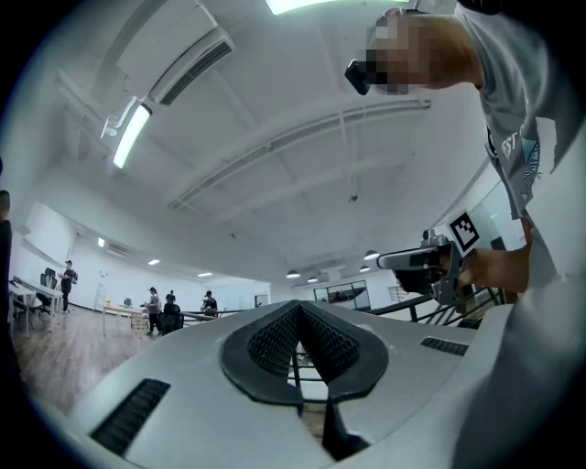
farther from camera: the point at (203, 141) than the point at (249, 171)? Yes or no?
no
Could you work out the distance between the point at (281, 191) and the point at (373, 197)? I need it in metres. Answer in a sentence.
The point at (281, 191) and the point at (373, 197) sit about 2.77 metres from each other.
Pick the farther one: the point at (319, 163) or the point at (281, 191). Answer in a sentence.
Of the point at (319, 163) and the point at (281, 191), the one with the larger depth is the point at (281, 191).
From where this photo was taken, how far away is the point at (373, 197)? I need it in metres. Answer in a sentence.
The camera depth at the point at (373, 197) is 3.86 metres.
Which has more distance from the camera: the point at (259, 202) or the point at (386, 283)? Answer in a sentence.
Depth comparison of the point at (386, 283) and the point at (259, 202): the farther is the point at (386, 283).
